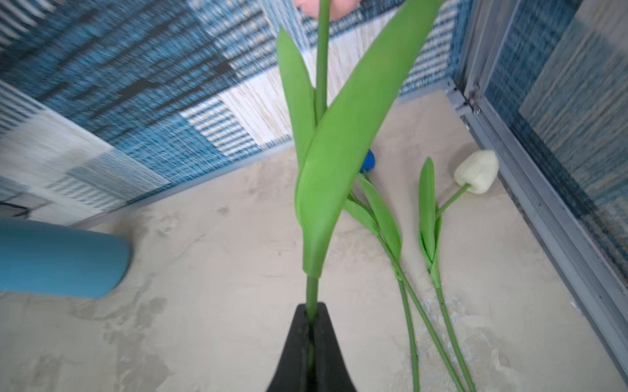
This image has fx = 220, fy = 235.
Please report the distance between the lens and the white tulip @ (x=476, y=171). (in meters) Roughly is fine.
0.23
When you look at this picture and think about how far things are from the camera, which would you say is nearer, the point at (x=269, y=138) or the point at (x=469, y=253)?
point at (x=469, y=253)
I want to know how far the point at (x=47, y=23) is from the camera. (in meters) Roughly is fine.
0.23
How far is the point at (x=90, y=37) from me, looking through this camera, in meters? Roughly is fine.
0.24
